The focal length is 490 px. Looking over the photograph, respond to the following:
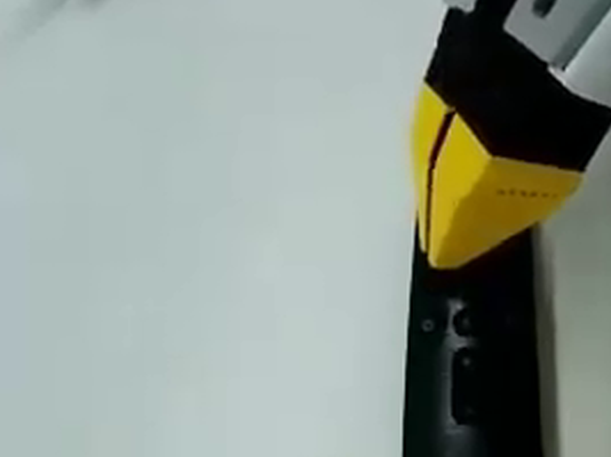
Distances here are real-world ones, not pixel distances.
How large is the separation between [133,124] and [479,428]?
0.237 metres

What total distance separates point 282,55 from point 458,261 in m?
0.172

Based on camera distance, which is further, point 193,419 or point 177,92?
point 177,92

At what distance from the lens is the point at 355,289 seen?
0.162 meters

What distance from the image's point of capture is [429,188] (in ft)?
0.421

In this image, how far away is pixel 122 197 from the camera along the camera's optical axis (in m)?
0.229

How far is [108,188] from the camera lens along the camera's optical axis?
23.7 centimetres

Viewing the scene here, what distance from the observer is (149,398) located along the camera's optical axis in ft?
0.541

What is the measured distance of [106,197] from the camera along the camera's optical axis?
0.234 meters

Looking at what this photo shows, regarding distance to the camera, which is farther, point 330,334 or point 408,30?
point 408,30

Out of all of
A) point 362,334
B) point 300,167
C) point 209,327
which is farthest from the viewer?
point 300,167

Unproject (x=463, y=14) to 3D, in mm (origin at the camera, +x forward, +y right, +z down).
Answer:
(111, 37, -55)

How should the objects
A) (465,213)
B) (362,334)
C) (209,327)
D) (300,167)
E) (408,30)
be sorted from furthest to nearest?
1. (408,30)
2. (300,167)
3. (209,327)
4. (362,334)
5. (465,213)

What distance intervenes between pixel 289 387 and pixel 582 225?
0.375 ft

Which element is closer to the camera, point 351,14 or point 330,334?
point 330,334

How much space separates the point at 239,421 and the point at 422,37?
197 millimetres

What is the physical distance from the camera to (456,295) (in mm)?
135

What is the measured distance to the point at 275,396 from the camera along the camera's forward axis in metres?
0.151

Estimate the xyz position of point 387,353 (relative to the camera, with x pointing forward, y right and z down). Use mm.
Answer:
(146, 25, 39)

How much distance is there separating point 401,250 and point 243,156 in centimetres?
9.0

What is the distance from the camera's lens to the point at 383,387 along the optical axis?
0.141 m

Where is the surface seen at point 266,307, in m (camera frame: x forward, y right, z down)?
(0.170, -0.014, 0.027)

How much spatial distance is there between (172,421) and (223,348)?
32 millimetres
